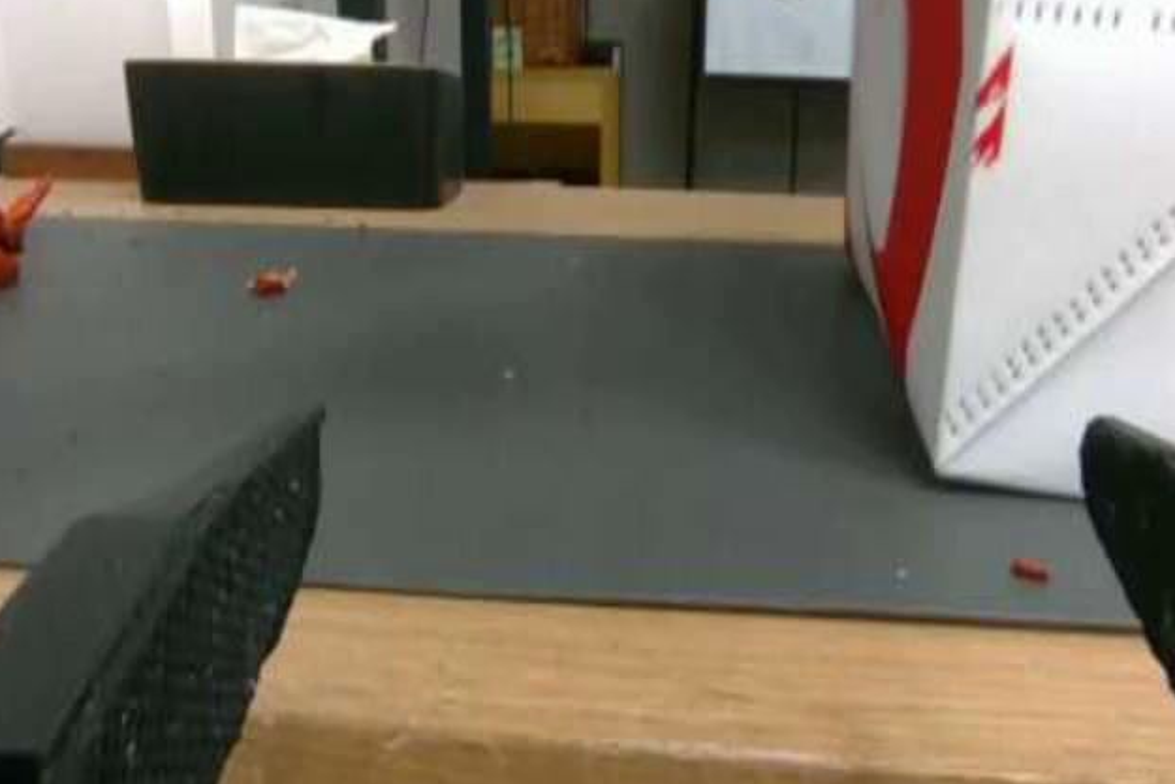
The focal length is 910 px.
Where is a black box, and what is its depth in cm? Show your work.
Pixel: (234, 132)
Edges: (132, 130), (459, 138)
Apparent size = √((459 - 132)² + (138 - 130)²) = 327 px
Physical size ≈ 24.3 cm
Distance = focal length · physical size / apparent size = 910 · 24.3 / 327 = 67.6 cm
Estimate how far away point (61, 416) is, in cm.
30.7
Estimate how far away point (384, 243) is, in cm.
56.9
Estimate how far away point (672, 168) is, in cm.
278.7
